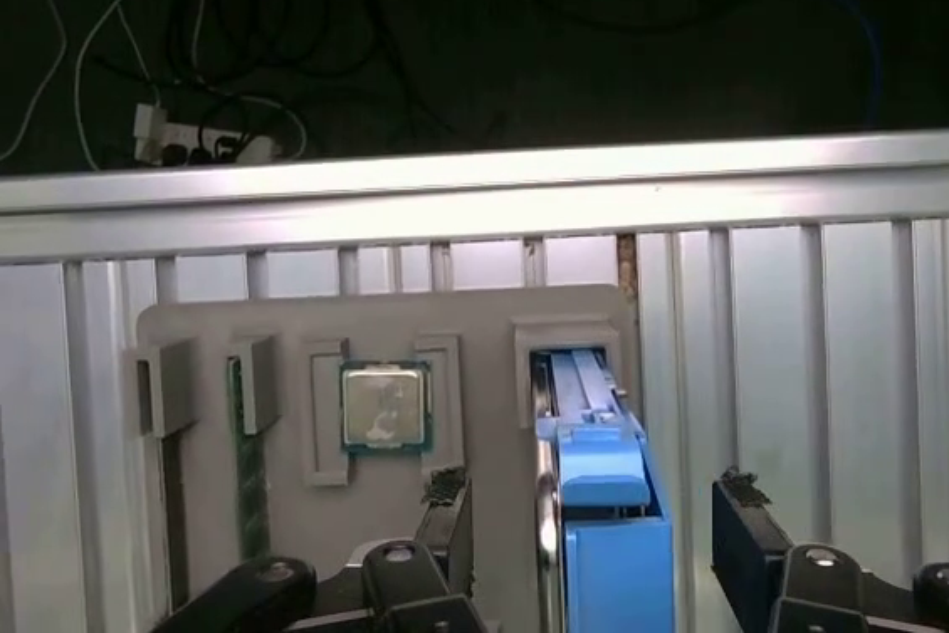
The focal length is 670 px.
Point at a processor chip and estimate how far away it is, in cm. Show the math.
Location: (385, 407)
Edges: (341, 408), (428, 405)
Size in pixels = sqrt((428 - 341)^2 + (408 - 405)^2) = 87 px
Real size: about 3.5 cm
Depth = focal length * real size / size in pixels = 670 * 3.5 / 87 = 27.0 cm
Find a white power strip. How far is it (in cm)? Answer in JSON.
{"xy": [207, 136], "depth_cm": 108.9}
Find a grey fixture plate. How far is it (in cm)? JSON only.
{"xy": [504, 314], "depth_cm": 27.4}
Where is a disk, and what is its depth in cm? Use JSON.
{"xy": [602, 517], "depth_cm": 12.8}
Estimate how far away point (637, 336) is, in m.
0.283
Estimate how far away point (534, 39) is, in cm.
108.2
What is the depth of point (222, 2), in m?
1.100
